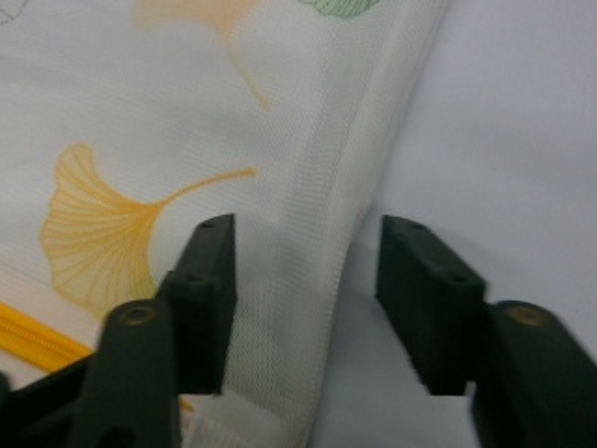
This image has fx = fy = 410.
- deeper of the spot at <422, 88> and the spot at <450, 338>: spot at <422, 88>
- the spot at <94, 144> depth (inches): 4
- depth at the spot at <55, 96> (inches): 5
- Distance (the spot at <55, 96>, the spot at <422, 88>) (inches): 4
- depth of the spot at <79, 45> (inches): 5
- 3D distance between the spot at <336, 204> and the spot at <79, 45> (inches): 4
